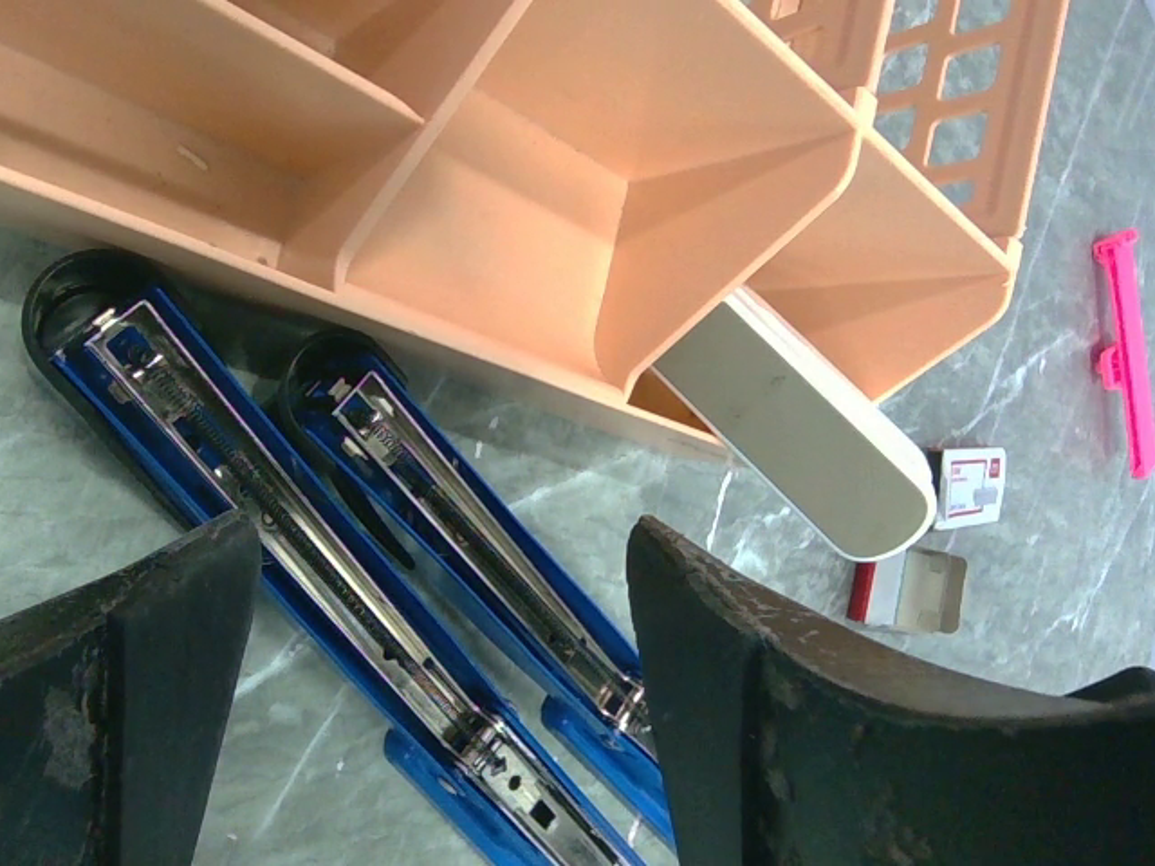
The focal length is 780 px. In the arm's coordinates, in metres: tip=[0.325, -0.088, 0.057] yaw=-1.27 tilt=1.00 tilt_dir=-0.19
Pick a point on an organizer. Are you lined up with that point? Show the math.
Organizer: at (497, 179)
Spot straight below the gripper: (352, 507)
Offset right in the image ≈ 0.030 m
Offset up in the image ≈ 0.077 m
Image right, in the arm's axes = (cos(yaw), sin(yaw)) = (cos(-1.27), sin(-1.27)) = (0.296, -0.955)
Image up, in the arm's axes = (-sin(yaw), cos(yaw)) = (0.955, 0.296)
Move = offset right × image right + offset up × image up = 0.030 × (0.296, -0.955) + 0.077 × (0.955, 0.296) = (0.082, -0.006) m
Target = tip + move = (0.325, -0.088) + (0.082, -0.006) = (0.407, -0.094) m
Distance to move = √(0.082² + (-0.006)²) = 0.082 m
Lined up (within 0.02 m)? 0.082 ≥ 0.02, so no
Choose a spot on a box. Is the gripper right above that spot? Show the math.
Box: at (970, 468)
Spot straight below the gripper: (352, 507)
Offset right in the image ≈ 0.331 m
Offset up in the image ≈ -0.005 m, after correcting for the viewing angle (in raw pixels, the point is above the landing spot)
Image right, in the arm's axes = (cos(yaw), sin(yaw)) = (cos(-1.27), sin(-1.27)) = (0.296, -0.955)
Image up, in the arm's axes = (-sin(yaw), cos(yaw)) = (0.955, 0.296)
Move = offset right × image right + offset up × image up = 0.331 × (0.296, -0.955) + (-0.005) × (0.955, 0.296) = (0.093, -0.318) m
Target = tip + move = (0.325, -0.088) + (0.093, -0.318) = (0.418, -0.406) m
Distance to move = √(0.093² + (-0.318)²) = 0.331 m
Lined up (within 0.02 m)? 0.331 ≥ 0.02, so no
